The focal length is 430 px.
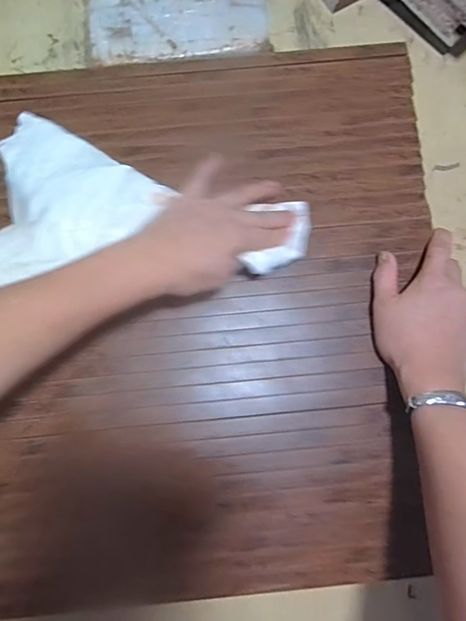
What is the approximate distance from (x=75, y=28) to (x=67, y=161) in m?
0.248

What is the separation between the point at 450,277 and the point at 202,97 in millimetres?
306

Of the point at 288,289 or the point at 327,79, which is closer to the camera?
the point at 288,289

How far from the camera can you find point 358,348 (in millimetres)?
416

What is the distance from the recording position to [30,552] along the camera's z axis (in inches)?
14.48

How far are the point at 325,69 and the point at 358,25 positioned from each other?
0.140 metres

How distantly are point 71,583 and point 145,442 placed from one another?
5.09 inches

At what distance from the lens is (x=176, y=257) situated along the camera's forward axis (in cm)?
34.0

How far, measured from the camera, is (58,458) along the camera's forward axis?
1.254ft

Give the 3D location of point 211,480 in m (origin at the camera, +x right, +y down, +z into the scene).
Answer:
(-0.021, 0.152, 0.394)

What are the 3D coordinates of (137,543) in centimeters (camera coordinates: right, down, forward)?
(-8.6, 20.3, 38.2)

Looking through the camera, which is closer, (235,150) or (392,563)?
(392,563)

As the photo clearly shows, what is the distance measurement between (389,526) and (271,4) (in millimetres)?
601

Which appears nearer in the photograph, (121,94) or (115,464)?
(115,464)

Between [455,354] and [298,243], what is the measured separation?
0.539 feet

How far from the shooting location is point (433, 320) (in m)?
0.390

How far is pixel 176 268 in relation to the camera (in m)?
0.337

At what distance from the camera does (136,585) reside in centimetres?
37.5

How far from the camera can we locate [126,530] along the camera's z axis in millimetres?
383

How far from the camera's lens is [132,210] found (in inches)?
15.10

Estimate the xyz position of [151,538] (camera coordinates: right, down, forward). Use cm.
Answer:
(-7.3, 19.9, 38.3)
